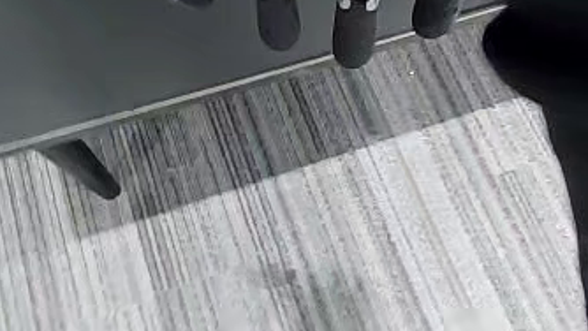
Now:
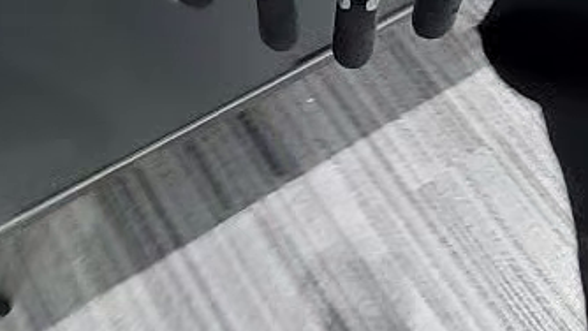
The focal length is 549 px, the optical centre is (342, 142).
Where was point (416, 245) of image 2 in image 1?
[487, 224]
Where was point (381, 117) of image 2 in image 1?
[475, 101]
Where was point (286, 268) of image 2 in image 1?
[364, 217]
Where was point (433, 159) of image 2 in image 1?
[519, 150]
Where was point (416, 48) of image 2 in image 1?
hidden
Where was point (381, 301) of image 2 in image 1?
[446, 267]
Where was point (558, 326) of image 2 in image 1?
out of view
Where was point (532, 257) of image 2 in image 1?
out of view
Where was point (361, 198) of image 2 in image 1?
[444, 170]
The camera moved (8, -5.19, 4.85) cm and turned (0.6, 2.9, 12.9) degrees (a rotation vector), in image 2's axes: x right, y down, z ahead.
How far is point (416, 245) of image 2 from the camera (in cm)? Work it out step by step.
Same point in image 1: (487, 224)
Lens distortion: small
With the camera's turn undone = (487, 224) rotated by (-0.6, -2.9, -12.9) degrees = (473, 198)
Disparity in x = 473 − 416 = 57 px
Pixels from centre = 473 − 342 = 131 px
Depth = (focal length × move right − pixels from centre × move ahead) / disparity = (549 × 8 − 131 × 4.85) / 57 = (4392 − 635.35) / 57 = 3756.65 / 57 = 65.9 cm
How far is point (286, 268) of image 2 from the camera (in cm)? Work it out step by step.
Same point in image 1: (364, 217)
Lens distortion: small
With the camera's turn undone = (364, 217) rotated by (-0.6, -2.9, -12.9) degrees = (353, 219)
Disparity in x = 353 − 286 = 67 px
Pixels from centre = 353 − 342 = 11 px
Depth = (focal length × move right − pixels from centre × move ahead) / disparity = (549 × 8 − 11 × 4.85) / 67 = (4392 − 53.35) / 67 = 4338.65 / 67 = 64.8 cm
